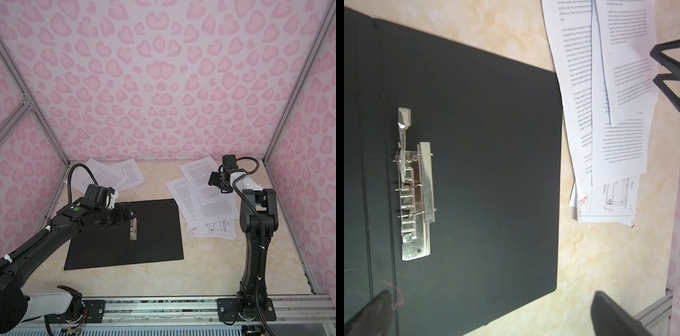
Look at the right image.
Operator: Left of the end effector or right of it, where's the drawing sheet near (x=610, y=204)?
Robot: For the drawing sheet near (x=610, y=204), it's right.
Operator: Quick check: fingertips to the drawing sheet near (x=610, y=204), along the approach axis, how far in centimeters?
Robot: Still 27.9 cm.
